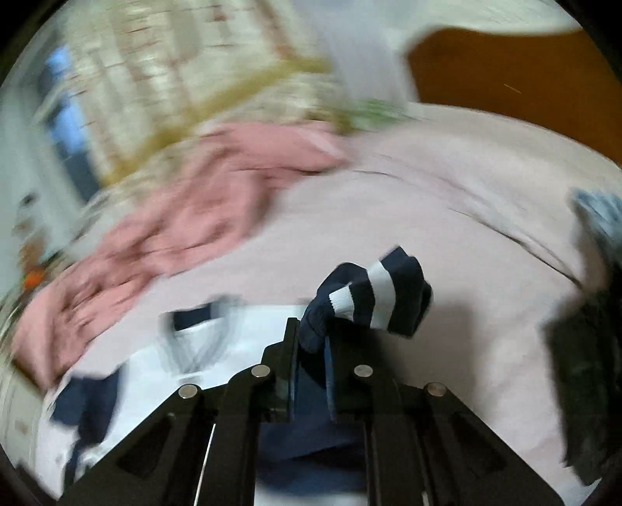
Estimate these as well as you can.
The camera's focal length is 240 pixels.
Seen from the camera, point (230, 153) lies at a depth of 65.8 cm.
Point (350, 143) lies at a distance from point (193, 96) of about 69.0 cm.
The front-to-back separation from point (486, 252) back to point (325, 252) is 14.3 cm.
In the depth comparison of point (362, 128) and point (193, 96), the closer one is point (193, 96).
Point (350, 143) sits 81.9 cm from the camera.
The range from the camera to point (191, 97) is 73.2 cm.
